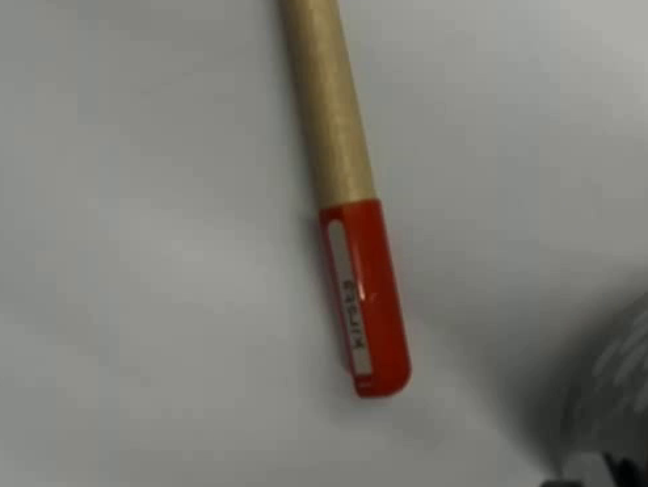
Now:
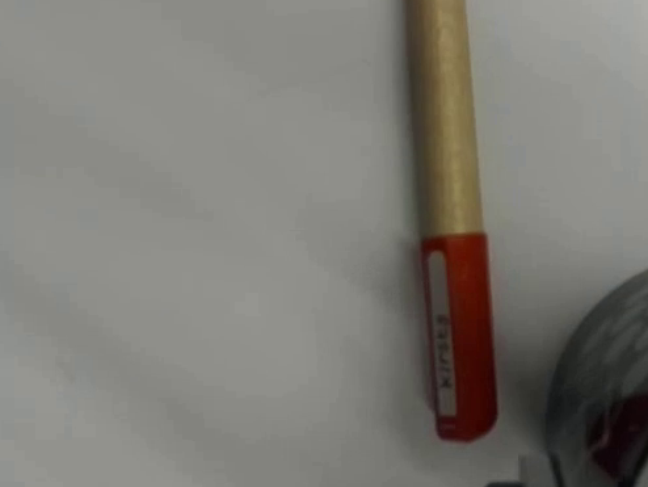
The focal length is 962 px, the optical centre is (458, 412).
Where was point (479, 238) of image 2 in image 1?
[373, 204]
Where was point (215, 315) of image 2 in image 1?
[132, 307]
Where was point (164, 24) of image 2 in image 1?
[47, 32]
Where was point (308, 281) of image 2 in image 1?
[217, 264]
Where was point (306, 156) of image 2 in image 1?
[200, 146]
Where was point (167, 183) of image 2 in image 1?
[69, 184]
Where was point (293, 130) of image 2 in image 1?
[184, 122]
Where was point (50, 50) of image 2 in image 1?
out of view
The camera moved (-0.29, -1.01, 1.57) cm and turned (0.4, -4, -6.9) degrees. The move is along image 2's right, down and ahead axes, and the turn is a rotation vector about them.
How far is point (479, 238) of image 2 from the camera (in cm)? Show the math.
Match in image 1: (373, 204)
Lens distortion: small
Corrected for the turn = (373, 204) rotated by (-0.4, 4, 6.9) degrees = (465, 207)
Parallax in y = 207 - 238 = -31 px
Pixels from centre = 207 - 412 = -205 px
Depth = (focal length * move down - pixels from centre * move ahead) / parallax = (962 * (-1.01) - (-205) * 1.57) / (-31) = (-971.62 - (-321.85)) / (-31) = -649.77 / (-31) = 21.0 cm
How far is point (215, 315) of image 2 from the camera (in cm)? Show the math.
Match in image 1: (132, 307)
Lens distortion: small
Corrected for the turn = (132, 307) rotated by (-0.4, 4, 6.9) degrees = (219, 282)
Parallax in y = 282 - 315 = -33 px
Pixels from centre = 282 - 412 = -130 px
Depth = (focal length * move down - pixels from centre * move ahead) / parallax = (962 * (-1.01) - (-130) * 1.57) / (-33) = (-971.62 - (-204.1)) / (-33) = -767.52 / (-33) = 23.3 cm
